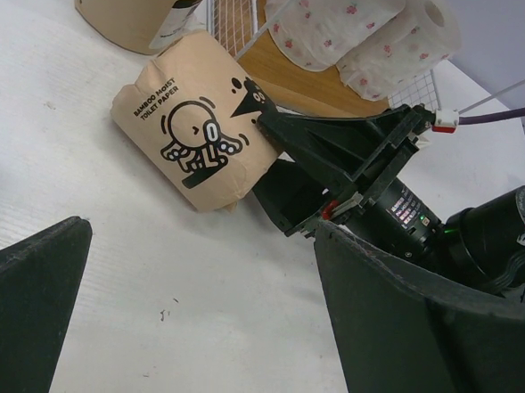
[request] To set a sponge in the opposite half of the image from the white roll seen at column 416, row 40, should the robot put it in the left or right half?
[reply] left
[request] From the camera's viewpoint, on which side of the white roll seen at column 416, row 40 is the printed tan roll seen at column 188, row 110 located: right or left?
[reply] left
